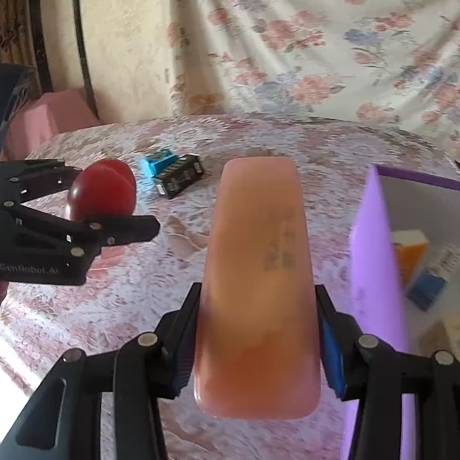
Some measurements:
The width of the long orange block near (259, 282) is 45 mm.
Of the purple box near (376, 282) and the long orange block near (259, 282), the one in front from the camera's view is the long orange block.
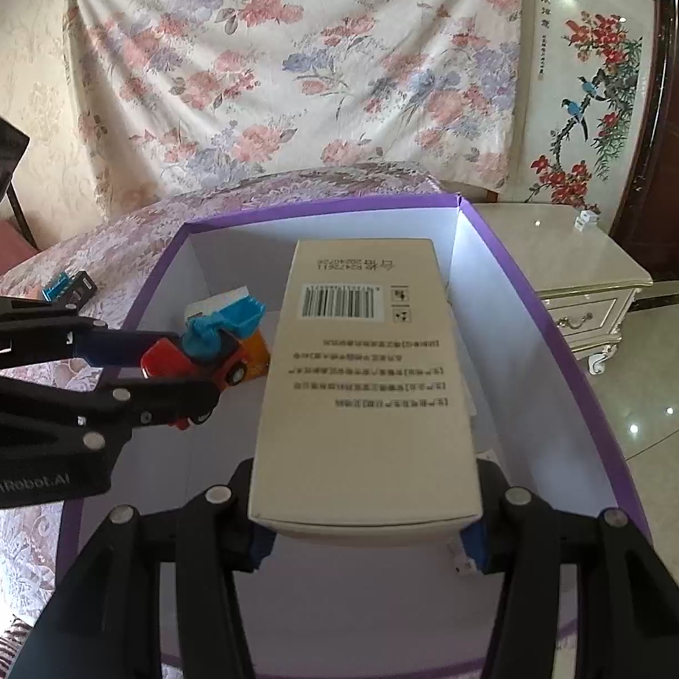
Of the marble-topped cabinet near (571, 259) and the barcode near (341, 302), the one in front from the camera's view is the barcode.
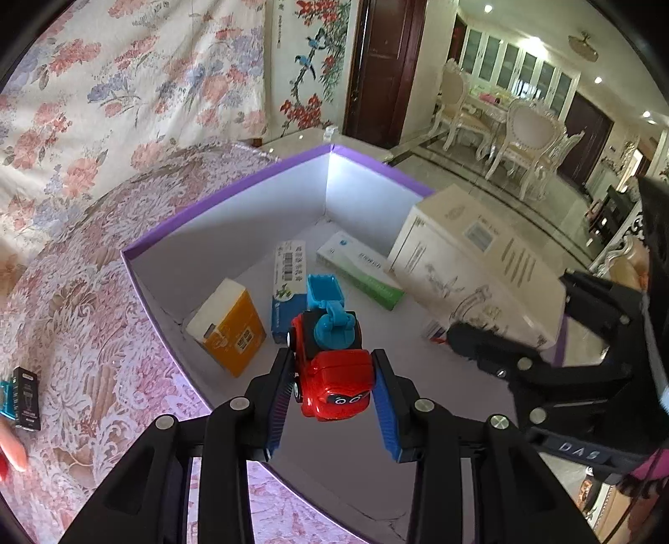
Of the blue scoop near (335, 330) and the blue-white pack near (287, 285), the one in front from the camera's view is the blue scoop.
